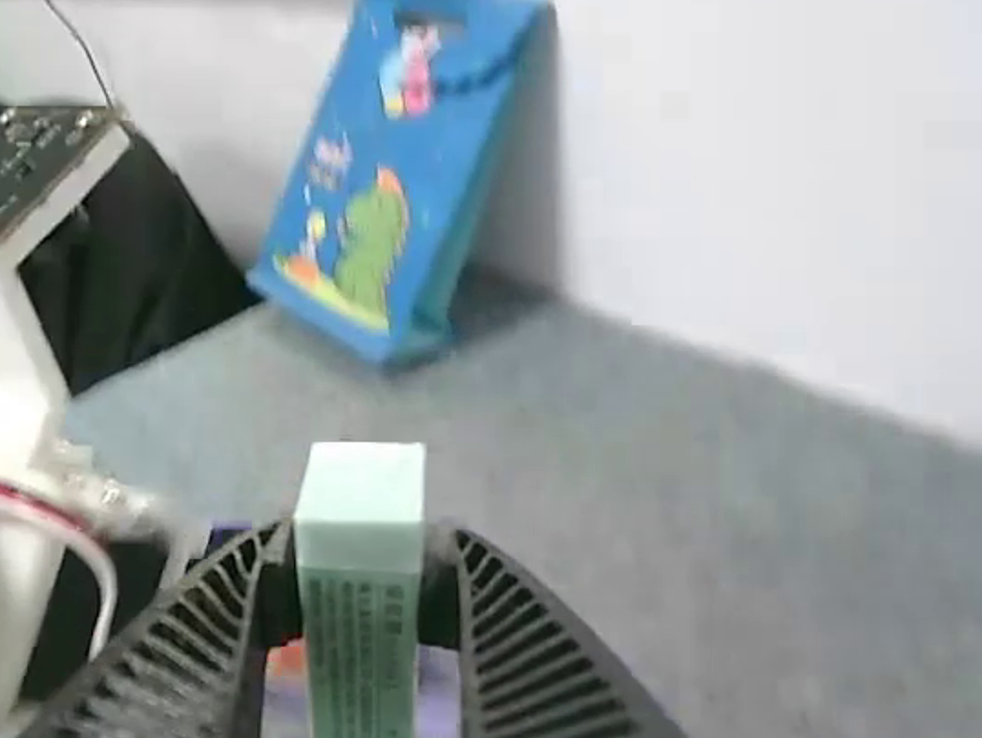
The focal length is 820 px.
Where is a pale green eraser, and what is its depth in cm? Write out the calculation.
Location: (358, 510)
Edge pixels: (304, 617), (414, 620)
Span in the image = sqrt((414 - 304)^2 + (620 - 617)^2) = 110 px
Real span ≈ 1.6 cm
Distance = focal length * real span / span in the image = 820 * 1.6 / 110 = 11.9 cm
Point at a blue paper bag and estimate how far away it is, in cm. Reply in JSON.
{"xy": [371, 232], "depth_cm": 63.6}
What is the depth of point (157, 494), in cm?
52.6
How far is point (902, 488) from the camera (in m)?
0.44
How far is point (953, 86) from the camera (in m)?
0.39
